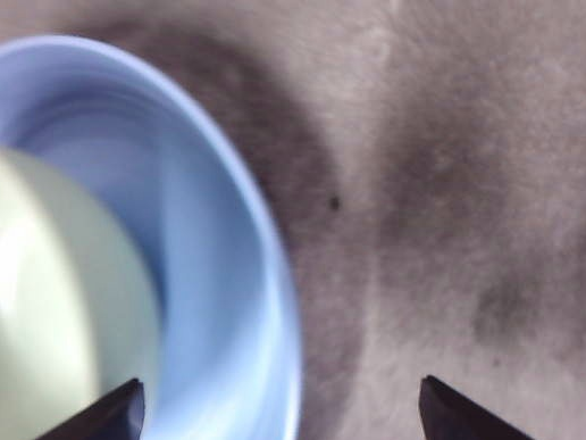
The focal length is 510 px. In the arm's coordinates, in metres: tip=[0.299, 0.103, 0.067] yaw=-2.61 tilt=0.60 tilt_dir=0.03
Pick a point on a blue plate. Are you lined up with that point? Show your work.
Blue plate: at (70, 101)
Where the gripper would land if lowered straight down: (351, 356)
Offset right in the image ~ -0.105 m
Offset up in the image ~ 0.084 m
Image right, in the arm's axes = (cos(yaw), sin(yaw)) = (cos(-2.61), sin(-2.61)) = (-0.862, -0.507)
Image up, in the arm's axes = (-sin(yaw), cos(yaw)) = (0.507, -0.862)
Move = offset right * image right + offset up * image up = -0.105 * (-0.862, -0.507) + 0.084 * (0.507, -0.862) = (0.133, -0.019) m
New position = tip + move = (0.299, 0.103) + (0.133, -0.019) = (0.432, 0.084) m
Length of the move = sqrt(0.133**2 + (-0.019)**2) = 0.134 m
Lined up (within 0.02 m)? 0.134 >= 0.02, so no
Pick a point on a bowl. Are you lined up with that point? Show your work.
Bowl: at (35, 313)
Where the gripper would land if lowered straight down: (351, 356)
Offset right in the image ~ -0.121 m
Offset up in the image ~ 0.005 m
Image right, in the arm's axes = (cos(yaw), sin(yaw)) = (cos(-2.61), sin(-2.61)) = (-0.862, -0.507)
Image up, in the arm's axes = (-sin(yaw), cos(yaw)) = (0.507, -0.862)
Move = offset right * image right + offset up * image up = -0.121 * (-0.862, -0.507) + 0.005 * (0.507, -0.862) = (0.107, 0.057) m
New position = tip + move = (0.299, 0.103) + (0.107, 0.057) = (0.406, 0.160) m
Length of the move = sqrt(0.107**2 + 0.057**2) = 0.121 m
Lined up (within 0.02 m)? 0.121 >= 0.02, so no
